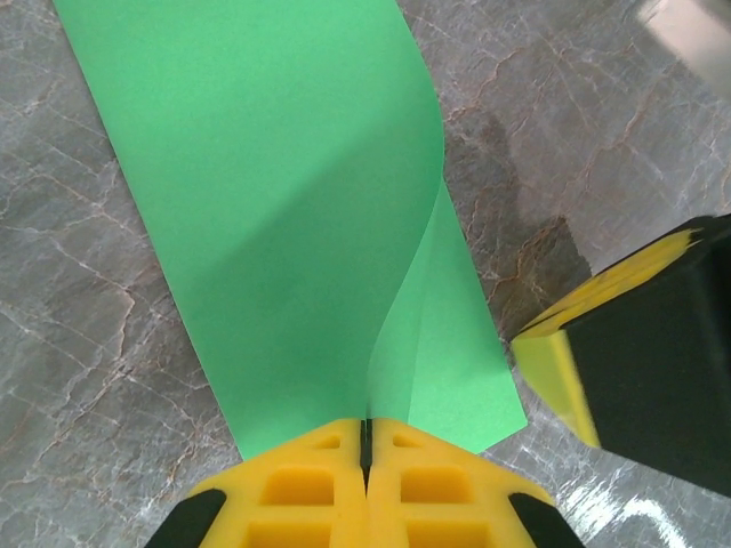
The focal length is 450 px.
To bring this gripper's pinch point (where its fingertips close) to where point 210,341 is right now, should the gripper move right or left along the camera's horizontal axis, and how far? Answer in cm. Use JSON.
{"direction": "left", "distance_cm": 4.5}

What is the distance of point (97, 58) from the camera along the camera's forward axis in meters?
0.123

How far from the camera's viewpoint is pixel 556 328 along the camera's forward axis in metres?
0.127

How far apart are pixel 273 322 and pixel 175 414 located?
38mm

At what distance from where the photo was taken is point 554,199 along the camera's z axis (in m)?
0.168

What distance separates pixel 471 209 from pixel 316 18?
0.080 metres

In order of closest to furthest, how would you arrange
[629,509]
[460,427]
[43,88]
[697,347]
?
[697,347] → [43,88] → [460,427] → [629,509]

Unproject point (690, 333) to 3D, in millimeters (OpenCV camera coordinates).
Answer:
(74, 13, 100)

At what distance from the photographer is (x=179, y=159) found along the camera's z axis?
0.129 m

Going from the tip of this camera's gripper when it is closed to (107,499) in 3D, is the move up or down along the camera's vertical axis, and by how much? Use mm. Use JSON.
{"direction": "down", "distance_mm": 27}

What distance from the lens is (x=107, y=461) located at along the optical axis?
123mm

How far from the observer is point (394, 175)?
14.9 cm

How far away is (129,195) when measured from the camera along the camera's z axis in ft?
0.412

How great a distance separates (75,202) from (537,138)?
0.154 m

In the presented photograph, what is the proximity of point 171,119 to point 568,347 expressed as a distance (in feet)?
0.420

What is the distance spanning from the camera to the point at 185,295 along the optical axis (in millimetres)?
129

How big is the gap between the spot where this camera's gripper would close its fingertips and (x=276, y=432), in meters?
0.053

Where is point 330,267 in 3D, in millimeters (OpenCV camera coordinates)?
(-9, -2, 143)

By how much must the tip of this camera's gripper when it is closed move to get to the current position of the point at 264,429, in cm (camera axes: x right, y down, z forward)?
(-3.0, 1.2, 4.2)

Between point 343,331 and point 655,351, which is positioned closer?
point 655,351

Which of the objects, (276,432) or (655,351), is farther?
(276,432)

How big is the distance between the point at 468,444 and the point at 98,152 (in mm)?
147

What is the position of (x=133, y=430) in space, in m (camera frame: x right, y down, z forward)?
(-0.063, 0.044, 0.125)

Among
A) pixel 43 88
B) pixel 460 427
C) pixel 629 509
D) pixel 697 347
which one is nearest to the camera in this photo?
pixel 697 347

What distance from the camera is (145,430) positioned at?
12.6 cm

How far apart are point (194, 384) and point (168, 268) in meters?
0.034

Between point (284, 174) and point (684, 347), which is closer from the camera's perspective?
point (684, 347)
